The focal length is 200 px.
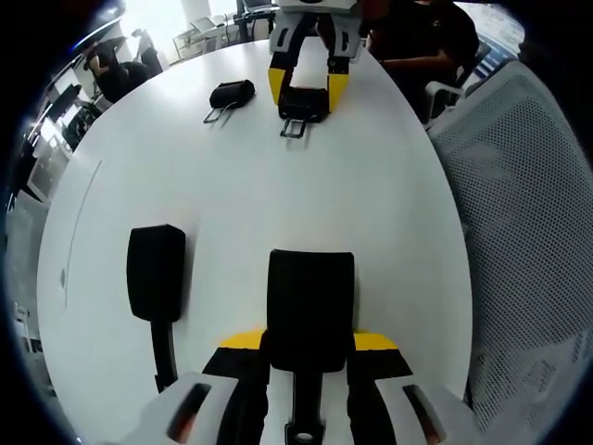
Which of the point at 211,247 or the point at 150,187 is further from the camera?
the point at 150,187

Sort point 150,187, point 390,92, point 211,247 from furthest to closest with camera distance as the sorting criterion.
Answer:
point 390,92 → point 150,187 → point 211,247

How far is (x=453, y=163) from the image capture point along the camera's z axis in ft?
0.566

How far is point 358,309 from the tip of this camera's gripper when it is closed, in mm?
36

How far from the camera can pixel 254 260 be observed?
0.460 feet

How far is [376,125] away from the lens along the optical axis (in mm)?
185

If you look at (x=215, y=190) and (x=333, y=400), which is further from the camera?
(x=215, y=190)

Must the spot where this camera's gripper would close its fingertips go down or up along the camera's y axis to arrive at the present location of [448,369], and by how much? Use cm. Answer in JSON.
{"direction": "down", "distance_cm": 5.6}

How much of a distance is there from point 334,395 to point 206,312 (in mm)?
114

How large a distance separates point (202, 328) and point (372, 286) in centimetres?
13.2

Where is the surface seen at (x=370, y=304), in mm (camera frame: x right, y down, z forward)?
(46, 48, 129)

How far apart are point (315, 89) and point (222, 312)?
23.0cm

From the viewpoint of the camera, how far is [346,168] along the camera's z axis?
0.165m

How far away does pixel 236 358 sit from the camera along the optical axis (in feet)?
0.229

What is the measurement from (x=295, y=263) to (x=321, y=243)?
41mm

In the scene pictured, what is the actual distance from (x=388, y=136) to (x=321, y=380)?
0.233 meters

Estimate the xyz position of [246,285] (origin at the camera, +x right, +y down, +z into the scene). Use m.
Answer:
(-0.043, 0.035, 0.134)

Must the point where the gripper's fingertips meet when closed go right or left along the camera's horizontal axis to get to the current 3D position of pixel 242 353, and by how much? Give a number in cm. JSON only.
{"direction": "left", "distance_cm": 3.2}

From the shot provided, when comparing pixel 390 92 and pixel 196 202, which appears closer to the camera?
pixel 196 202

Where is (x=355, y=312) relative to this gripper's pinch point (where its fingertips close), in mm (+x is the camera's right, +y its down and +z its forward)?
(31, -5, 12)

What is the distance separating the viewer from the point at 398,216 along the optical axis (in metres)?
0.150

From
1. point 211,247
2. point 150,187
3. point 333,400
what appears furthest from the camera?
point 150,187

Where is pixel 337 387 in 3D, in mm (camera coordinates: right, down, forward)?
(23, 108, 110)

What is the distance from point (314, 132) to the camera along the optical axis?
0.592ft

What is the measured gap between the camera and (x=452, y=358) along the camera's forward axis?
11.0 centimetres

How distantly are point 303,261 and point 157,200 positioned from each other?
0.169 m

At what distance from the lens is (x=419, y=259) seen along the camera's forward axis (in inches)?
5.45
